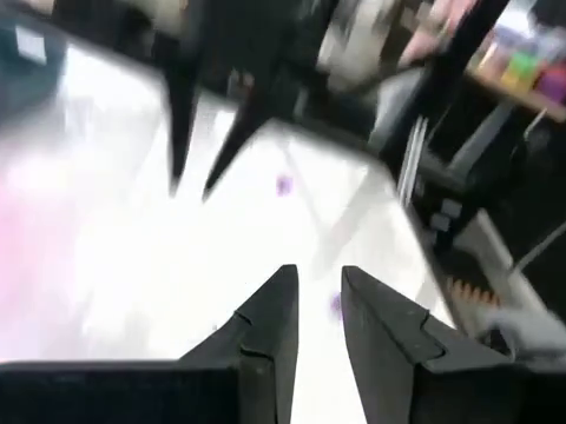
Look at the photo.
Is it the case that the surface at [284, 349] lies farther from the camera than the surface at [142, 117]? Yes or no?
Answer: no
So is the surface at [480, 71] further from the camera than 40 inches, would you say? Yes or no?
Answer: yes
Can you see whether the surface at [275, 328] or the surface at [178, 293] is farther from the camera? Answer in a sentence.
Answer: Of the surface at [275, 328] and the surface at [178, 293], the one with the larger depth is the surface at [178, 293].
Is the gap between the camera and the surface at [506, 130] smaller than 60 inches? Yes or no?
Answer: no
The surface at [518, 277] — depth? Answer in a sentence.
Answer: The surface at [518, 277] sits 94.0 inches from the camera.
